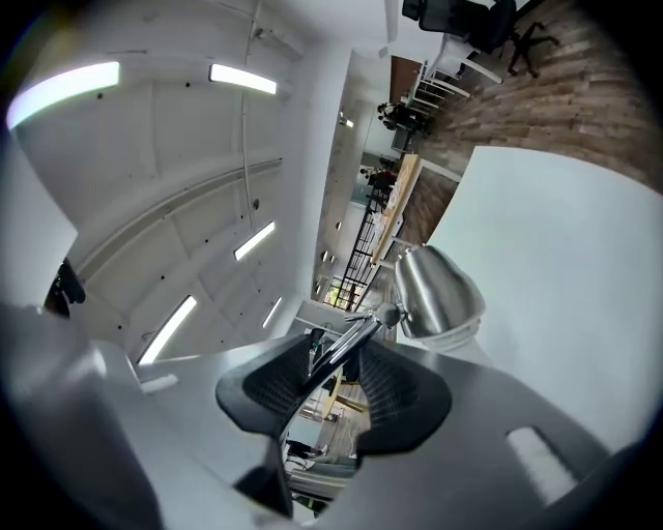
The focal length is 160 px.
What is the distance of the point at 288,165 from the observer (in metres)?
3.48

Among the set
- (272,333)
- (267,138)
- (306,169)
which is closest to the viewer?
(267,138)

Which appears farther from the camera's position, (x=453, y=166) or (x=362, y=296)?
(x=362, y=296)

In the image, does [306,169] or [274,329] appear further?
[274,329]

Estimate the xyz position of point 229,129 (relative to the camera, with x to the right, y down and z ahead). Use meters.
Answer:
(-1.720, -2.131, 1.790)

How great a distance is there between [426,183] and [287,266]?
4.88m

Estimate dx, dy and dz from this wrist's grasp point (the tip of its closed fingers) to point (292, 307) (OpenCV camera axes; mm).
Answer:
(-1515, 1648, 5233)

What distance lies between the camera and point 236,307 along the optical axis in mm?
4153

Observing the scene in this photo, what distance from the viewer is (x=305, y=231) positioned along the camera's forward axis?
469.6 cm

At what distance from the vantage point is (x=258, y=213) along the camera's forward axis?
11.853ft

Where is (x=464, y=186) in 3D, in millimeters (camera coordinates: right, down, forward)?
(380, -217, 354)

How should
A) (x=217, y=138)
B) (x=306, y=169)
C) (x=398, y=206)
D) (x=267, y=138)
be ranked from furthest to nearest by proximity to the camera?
1. (x=306, y=169)
2. (x=267, y=138)
3. (x=217, y=138)
4. (x=398, y=206)

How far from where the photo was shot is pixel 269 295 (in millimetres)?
5788

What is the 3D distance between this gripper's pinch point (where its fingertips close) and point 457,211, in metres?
0.50

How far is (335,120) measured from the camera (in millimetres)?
2634

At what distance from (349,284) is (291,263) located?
2.20m

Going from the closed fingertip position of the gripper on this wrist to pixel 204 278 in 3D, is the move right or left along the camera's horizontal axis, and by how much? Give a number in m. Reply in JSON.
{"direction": "left", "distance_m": 2.717}

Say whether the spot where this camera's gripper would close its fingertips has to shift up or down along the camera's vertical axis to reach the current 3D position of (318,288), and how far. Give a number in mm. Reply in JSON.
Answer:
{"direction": "down", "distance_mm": 881}

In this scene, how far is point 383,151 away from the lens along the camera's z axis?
474.9 centimetres

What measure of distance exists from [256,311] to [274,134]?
5.55m

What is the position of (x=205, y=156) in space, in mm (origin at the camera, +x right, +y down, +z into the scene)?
(-1938, -1556, 1666)

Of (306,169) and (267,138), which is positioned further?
(306,169)

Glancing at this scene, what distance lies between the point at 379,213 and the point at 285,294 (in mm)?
4814

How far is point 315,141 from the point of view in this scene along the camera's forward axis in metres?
3.00

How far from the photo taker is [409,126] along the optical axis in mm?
3155

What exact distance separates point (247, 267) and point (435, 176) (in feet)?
16.40

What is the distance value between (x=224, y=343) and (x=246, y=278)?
2163mm
